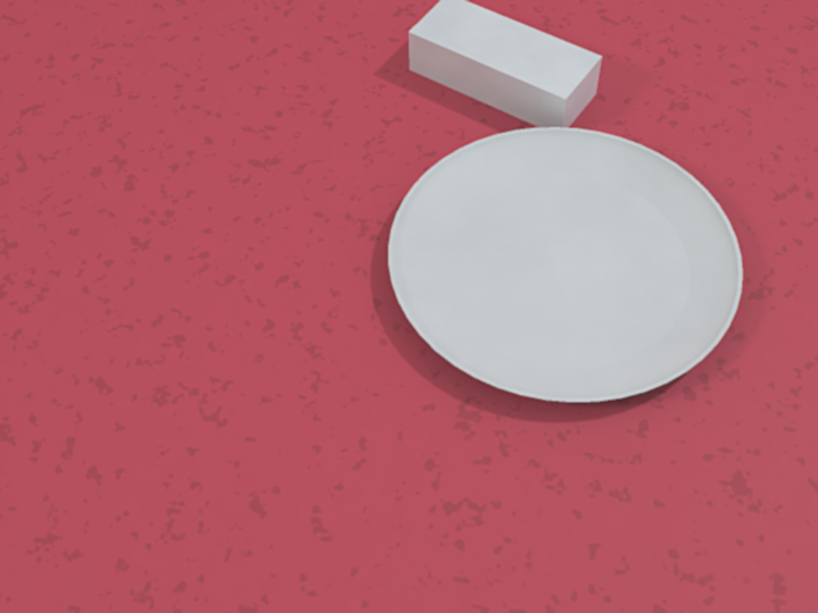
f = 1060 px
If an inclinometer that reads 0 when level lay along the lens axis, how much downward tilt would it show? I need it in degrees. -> 54
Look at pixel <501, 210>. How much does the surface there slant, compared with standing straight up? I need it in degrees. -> 90
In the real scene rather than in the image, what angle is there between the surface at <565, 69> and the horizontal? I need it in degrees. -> 0
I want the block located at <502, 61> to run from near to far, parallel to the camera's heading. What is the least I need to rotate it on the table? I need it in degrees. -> 55
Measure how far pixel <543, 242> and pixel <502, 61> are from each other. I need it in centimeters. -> 10.5
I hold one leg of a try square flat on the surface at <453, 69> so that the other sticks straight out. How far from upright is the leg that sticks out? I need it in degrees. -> 90
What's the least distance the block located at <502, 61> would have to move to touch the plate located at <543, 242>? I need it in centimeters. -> 0.5
